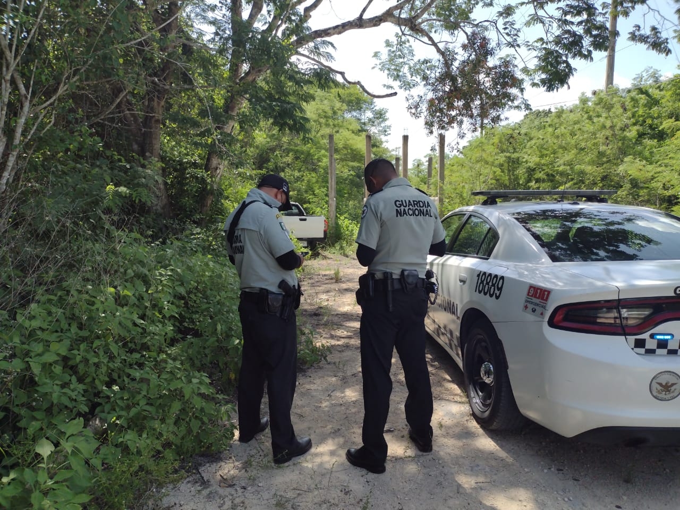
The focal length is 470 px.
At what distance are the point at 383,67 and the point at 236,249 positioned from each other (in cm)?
1120

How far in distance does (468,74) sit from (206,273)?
25.5 ft

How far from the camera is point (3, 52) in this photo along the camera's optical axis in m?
4.27

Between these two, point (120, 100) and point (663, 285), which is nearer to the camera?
point (663, 285)

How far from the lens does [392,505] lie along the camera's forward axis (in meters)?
2.52

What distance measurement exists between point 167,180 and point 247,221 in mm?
7071

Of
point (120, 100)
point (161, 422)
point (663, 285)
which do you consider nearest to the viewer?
point (663, 285)

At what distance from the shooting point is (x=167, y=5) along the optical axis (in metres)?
7.87

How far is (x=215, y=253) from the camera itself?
26.7 ft

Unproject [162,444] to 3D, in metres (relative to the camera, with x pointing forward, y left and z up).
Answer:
(2.91, 1.10, -1.18)

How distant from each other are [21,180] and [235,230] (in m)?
2.82

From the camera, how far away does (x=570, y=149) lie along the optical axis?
1259cm

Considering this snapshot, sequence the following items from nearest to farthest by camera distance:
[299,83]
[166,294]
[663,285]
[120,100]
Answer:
[663,285] → [166,294] → [120,100] → [299,83]

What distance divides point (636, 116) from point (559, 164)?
2917 millimetres

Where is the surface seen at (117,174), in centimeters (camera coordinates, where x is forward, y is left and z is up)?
(655, 311, 112)

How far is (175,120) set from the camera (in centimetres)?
794

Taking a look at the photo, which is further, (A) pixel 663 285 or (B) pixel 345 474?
(B) pixel 345 474

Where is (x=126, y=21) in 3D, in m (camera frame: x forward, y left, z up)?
(5.05, 2.30, 2.51)

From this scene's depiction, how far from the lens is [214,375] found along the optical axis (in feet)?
13.1

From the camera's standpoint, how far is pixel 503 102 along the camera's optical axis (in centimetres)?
977

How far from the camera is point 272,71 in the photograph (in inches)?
330

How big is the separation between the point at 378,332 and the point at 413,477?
874 millimetres
